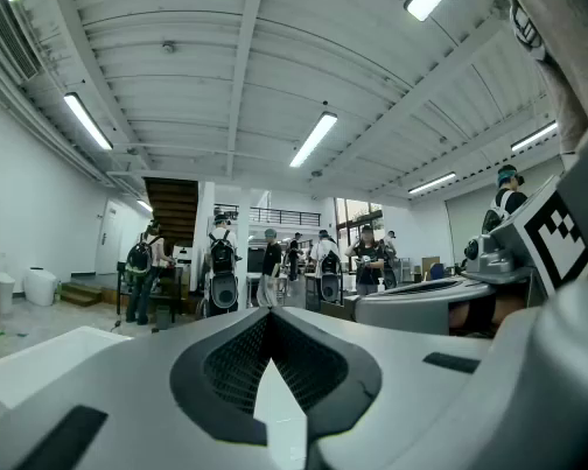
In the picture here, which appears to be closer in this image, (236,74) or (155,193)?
(236,74)

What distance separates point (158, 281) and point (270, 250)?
219.9cm

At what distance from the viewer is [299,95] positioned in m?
1.672

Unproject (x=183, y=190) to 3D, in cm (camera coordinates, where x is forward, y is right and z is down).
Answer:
(350.5, -253.7, -99.6)

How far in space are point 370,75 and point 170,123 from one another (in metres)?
2.621

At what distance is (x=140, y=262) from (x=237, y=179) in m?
2.350

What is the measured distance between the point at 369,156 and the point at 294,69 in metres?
2.161

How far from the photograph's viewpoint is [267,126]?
218.3 cm

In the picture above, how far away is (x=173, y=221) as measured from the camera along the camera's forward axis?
4.110 metres

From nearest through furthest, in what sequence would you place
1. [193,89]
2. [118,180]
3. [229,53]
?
[229,53], [193,89], [118,180]

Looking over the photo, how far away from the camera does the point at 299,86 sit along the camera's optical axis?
1556 mm

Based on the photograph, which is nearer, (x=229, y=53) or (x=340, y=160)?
(x=229, y=53)

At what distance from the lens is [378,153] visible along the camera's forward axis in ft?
9.412

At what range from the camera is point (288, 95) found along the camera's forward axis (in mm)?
1665

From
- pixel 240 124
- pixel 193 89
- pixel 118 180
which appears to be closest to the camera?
pixel 193 89

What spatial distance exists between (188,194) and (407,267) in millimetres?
6782

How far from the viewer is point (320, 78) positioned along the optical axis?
57.33 inches

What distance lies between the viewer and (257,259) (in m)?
3.571

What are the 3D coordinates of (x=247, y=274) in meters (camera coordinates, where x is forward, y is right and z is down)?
(3.213, -0.849, 0.757)

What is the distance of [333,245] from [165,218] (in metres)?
4.279

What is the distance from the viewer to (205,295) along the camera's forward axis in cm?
245.8

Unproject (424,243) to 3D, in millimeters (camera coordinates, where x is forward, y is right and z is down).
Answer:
(4939, 4014, 325)

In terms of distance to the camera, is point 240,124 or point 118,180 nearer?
point 240,124
